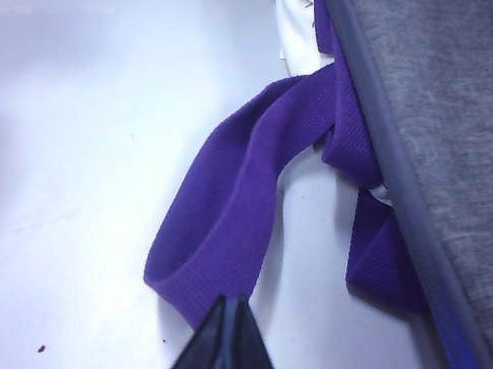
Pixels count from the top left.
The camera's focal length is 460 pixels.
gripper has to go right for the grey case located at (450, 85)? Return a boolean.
True
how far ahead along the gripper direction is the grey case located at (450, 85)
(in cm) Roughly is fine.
I'd say 13 cm.
